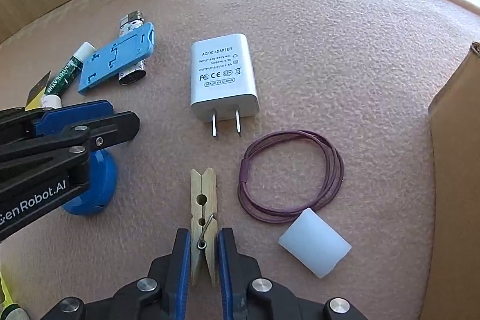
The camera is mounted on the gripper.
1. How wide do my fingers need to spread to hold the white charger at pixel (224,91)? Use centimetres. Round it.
Looks like 3 centimetres.
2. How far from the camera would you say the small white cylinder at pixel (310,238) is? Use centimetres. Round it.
Estimated at 10 centimetres.
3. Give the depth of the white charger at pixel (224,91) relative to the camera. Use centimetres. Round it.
Approximately 12 centimetres.
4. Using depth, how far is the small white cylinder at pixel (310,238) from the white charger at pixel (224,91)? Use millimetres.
Somewhere around 83 millimetres.
